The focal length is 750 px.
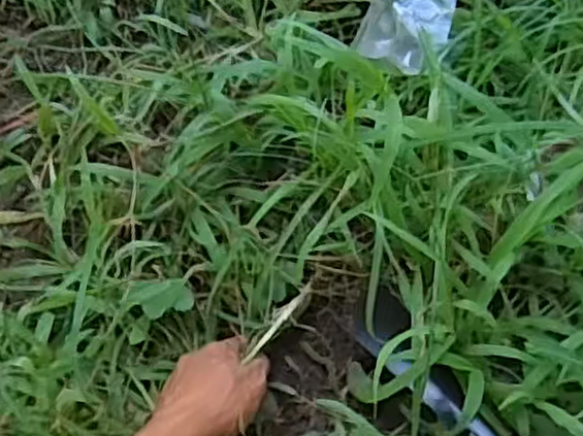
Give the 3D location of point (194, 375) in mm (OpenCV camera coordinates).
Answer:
(-64, 105, 509)

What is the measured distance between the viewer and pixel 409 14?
59.3cm

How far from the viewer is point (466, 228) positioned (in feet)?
1.658

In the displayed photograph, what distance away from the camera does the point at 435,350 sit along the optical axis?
490 mm

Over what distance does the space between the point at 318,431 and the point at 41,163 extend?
307mm

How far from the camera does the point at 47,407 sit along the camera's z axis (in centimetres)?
48.1

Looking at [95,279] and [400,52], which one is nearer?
[95,279]

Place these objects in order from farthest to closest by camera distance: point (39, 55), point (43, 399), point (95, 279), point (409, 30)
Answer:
point (39, 55)
point (409, 30)
point (95, 279)
point (43, 399)

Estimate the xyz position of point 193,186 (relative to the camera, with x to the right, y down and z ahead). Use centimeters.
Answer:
(-7.5, -2.5, 58.2)

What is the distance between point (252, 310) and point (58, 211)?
0.177 metres

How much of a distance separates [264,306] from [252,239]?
53mm

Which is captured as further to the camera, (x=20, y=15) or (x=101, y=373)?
(x=20, y=15)

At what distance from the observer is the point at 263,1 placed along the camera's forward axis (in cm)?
65.9

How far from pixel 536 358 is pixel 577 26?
280 mm

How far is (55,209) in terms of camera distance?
23.47 inches

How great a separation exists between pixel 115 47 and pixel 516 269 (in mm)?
397

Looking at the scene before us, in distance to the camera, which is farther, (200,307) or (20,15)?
(20,15)

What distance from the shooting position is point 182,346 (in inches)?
23.09

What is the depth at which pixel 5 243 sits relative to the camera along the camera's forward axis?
2.117ft

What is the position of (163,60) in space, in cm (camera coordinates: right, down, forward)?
(-11.4, -14.1, 67.1)

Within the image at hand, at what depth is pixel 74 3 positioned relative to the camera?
67.1 centimetres

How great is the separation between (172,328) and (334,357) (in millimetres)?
128

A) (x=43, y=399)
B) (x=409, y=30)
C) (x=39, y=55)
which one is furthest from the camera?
(x=39, y=55)
